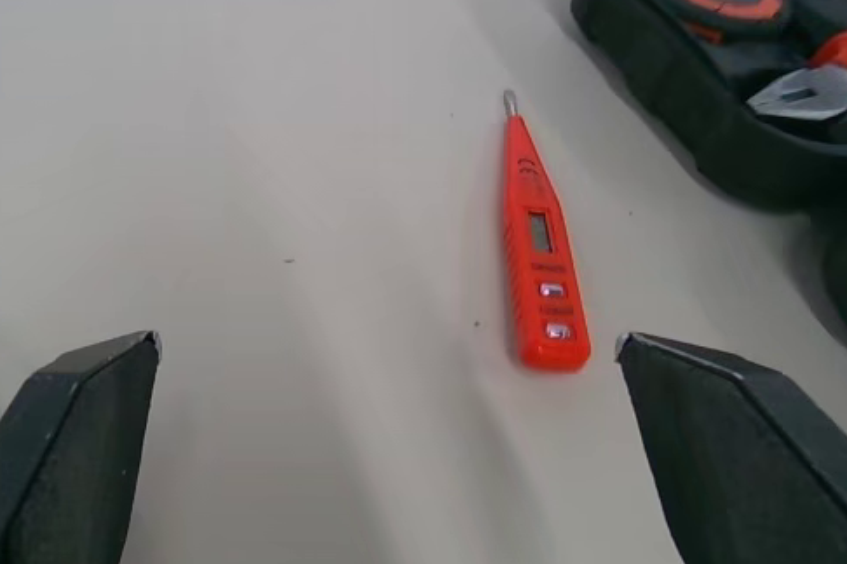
Q1. Work out how far the slim orange tester screwdriver near (x=541, y=258) is from the camera's viewpoint. Reply in plain English.
A1. The camera is 182 mm from the slim orange tester screwdriver near (x=541, y=258).

Q2. the slim orange tester screwdriver near (x=541, y=258), width
Reply in plain English.
A2. About 17 mm across.

